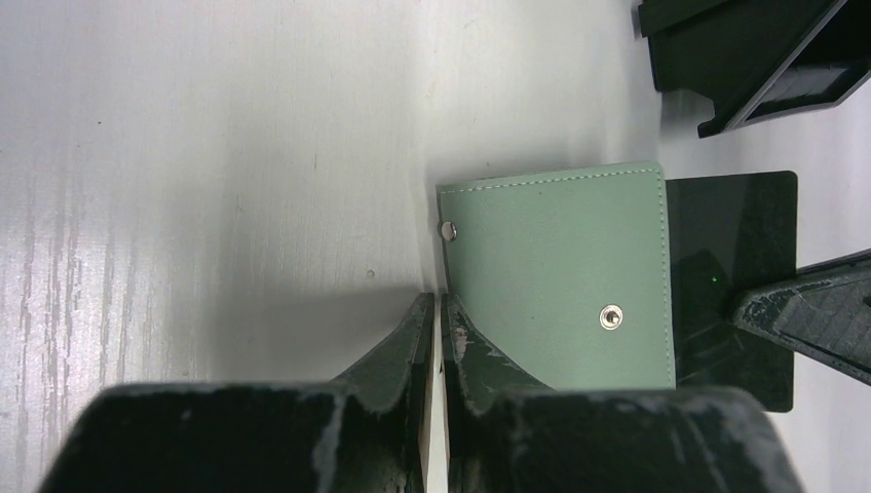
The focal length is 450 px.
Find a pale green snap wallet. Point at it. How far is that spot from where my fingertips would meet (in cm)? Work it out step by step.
Where the fingertips would meet: pixel (436, 303), depth ~ 14.9 cm
Pale green snap wallet: pixel (555, 235), depth ~ 14.7 cm
Forward = object depth - fingertip depth = 14.7 - 14.9 = -0.2 cm
Right of the fingertips ~ 3.9 cm
Down from the fingertips ~ -2.3 cm
Straight-line distance = sqrt(forward**2 + right**2 + down**2) = sqrt((-0.2)**2 + 3.9**2 + (-2.3)**2) = 4.5 cm
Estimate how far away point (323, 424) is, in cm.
3.1
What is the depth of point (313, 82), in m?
0.134
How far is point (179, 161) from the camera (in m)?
0.117
